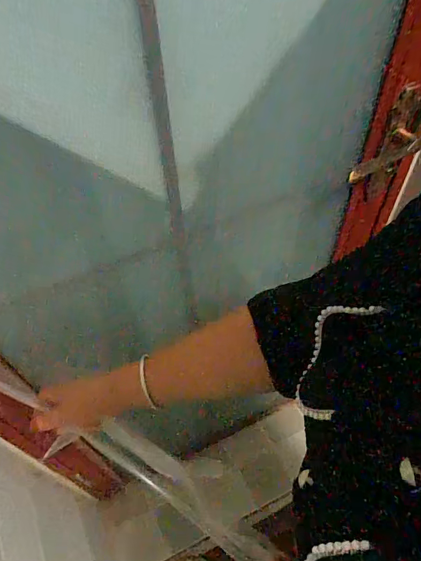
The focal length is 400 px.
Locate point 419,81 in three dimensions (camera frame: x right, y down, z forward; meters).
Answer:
(0.274, -0.254, 0.579)

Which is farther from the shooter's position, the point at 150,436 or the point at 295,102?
the point at 295,102

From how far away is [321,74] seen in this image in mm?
529

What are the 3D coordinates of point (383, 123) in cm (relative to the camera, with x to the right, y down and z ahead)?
(23.8, -20.9, 59.9)

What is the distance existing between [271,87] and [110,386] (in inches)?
16.38

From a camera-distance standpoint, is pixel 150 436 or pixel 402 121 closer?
pixel 150 436

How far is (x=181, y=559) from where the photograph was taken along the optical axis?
3.433ft

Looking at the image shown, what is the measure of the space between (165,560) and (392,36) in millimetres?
1267

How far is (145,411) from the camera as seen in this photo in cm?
48.2

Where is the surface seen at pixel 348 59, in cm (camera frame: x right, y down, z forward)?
(16.6, -25.9, 53.2)

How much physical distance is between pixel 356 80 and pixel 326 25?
0.100m

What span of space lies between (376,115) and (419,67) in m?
0.069

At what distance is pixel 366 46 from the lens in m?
0.529

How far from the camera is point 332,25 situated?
0.485 meters

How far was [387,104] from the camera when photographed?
58.3cm

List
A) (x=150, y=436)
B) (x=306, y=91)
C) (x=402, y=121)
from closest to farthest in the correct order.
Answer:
(x=150, y=436) < (x=306, y=91) < (x=402, y=121)

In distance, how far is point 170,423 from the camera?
48.9cm

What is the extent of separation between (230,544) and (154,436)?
16.6 cm

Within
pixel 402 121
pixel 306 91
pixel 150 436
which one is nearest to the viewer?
pixel 150 436

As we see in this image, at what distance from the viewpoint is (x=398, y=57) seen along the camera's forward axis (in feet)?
1.803

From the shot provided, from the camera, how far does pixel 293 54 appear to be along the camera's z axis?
0.496 metres

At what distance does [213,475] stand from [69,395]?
0.687 feet
